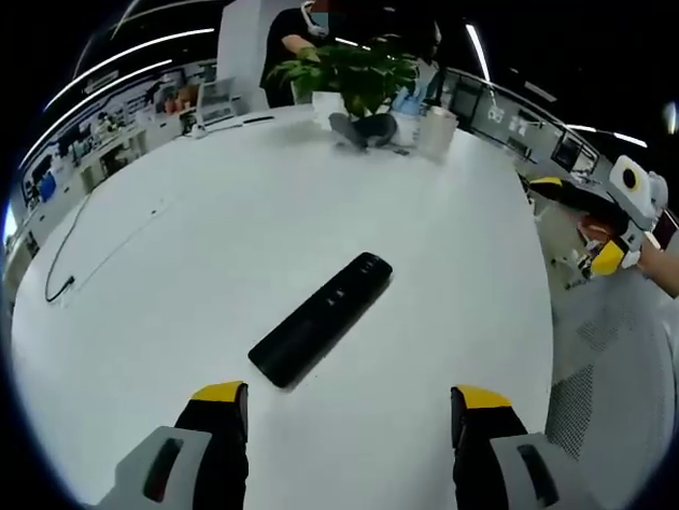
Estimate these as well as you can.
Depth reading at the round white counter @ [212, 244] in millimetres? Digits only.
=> 241
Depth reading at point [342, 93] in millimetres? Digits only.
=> 455
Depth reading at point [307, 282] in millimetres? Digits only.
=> 216
